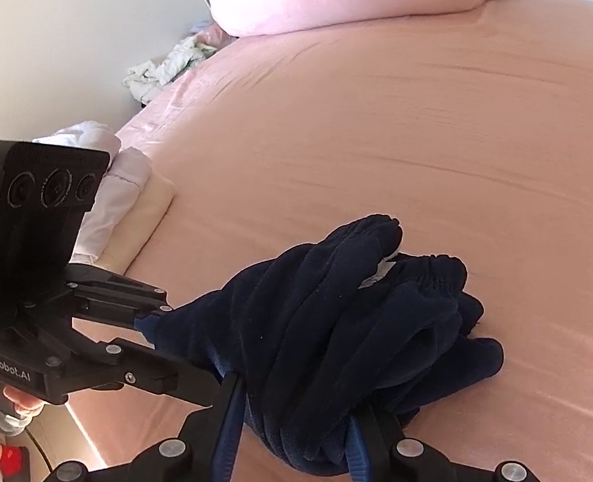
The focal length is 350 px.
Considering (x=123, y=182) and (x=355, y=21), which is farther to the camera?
(x=355, y=21)

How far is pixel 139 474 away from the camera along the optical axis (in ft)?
0.201

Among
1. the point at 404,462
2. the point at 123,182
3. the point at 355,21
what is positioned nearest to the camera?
the point at 404,462

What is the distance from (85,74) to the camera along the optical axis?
5.590 feet

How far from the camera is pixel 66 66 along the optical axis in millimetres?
1600

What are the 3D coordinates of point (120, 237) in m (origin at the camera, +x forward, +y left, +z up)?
(0.382, 0.209, 0.010)

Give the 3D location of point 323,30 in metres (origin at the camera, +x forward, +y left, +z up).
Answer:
(0.832, -0.074, 0.578)

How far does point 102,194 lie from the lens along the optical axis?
1.235 ft

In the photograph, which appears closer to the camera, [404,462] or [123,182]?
[404,462]

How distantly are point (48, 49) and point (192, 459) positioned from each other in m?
2.368

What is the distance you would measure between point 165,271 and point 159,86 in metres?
1.903

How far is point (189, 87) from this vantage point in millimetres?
911

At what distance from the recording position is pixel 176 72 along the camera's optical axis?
1.825 meters

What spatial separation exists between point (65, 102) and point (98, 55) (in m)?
0.367

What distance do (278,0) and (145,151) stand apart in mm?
561

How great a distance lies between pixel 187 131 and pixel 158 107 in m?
0.373

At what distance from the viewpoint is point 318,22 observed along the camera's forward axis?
0.831 meters

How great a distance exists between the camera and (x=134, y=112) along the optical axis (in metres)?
2.001

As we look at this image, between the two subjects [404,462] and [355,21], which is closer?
[404,462]

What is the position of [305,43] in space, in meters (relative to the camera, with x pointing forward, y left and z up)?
(0.779, -0.025, 0.496)

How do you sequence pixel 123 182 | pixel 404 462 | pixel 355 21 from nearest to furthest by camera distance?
1. pixel 404 462
2. pixel 123 182
3. pixel 355 21

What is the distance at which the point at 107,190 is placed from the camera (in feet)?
1.244

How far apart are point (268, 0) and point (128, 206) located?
78.2 cm
